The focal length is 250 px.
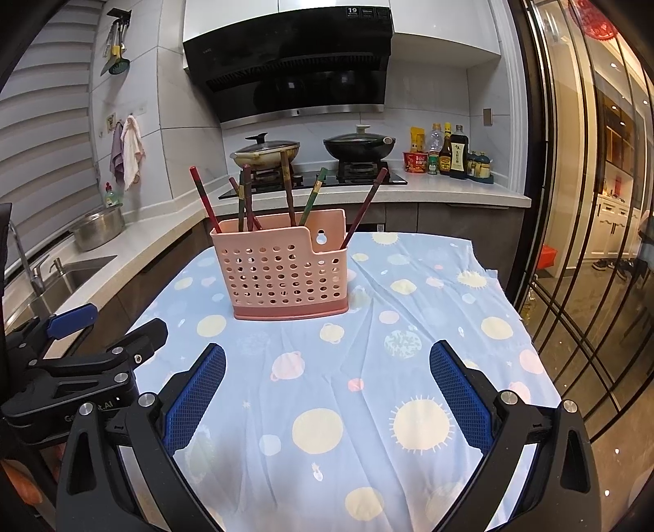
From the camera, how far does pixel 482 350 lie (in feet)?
0.95

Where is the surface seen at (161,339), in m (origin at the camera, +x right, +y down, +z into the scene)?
(-0.104, 0.040, 0.130)

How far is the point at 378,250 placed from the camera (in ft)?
1.81

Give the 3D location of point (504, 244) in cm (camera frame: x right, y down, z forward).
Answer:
(75.1, -13.1, 88.9)

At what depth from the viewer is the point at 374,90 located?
984 mm

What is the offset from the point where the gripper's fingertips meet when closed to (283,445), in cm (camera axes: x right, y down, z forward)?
(-4.6, 13.2, 7.9)

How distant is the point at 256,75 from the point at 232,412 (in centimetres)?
126.5

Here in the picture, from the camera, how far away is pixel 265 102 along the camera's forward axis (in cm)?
104.3

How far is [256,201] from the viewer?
0.84m

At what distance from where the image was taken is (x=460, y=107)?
1072 millimetres

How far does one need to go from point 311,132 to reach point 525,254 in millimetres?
1237

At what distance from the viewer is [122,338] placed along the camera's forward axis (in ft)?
0.33

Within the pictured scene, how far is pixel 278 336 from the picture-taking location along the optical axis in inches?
13.64

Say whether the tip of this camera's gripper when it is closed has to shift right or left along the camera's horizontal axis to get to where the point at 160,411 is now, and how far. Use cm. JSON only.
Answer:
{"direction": "left", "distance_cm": 5.7}

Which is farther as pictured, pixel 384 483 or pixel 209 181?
pixel 209 181

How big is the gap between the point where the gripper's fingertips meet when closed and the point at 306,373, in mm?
182

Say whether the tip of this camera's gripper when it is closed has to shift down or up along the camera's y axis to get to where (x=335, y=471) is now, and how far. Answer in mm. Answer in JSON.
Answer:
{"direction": "down", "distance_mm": 144}

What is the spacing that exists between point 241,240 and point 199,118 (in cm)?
109.4

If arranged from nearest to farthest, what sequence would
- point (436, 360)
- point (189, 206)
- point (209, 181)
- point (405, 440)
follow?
point (436, 360)
point (405, 440)
point (189, 206)
point (209, 181)

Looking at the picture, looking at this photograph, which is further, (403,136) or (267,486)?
(403,136)

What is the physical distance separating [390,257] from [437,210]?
45.3 centimetres

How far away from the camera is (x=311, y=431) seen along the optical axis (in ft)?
0.73

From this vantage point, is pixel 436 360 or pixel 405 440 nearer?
pixel 436 360

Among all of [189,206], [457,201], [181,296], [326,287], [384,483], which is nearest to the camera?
[384,483]

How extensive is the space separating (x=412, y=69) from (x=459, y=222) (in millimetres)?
937

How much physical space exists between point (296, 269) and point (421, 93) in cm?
134.2

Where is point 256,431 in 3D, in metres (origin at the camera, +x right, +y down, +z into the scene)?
(-0.075, 0.163, 0.220)
